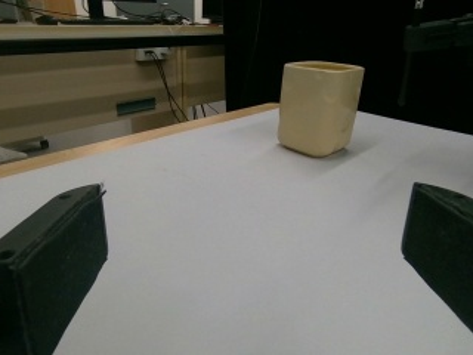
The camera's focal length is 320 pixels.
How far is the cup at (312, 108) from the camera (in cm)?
40.5
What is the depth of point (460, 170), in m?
0.390
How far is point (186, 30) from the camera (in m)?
1.338
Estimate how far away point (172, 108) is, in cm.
168.7
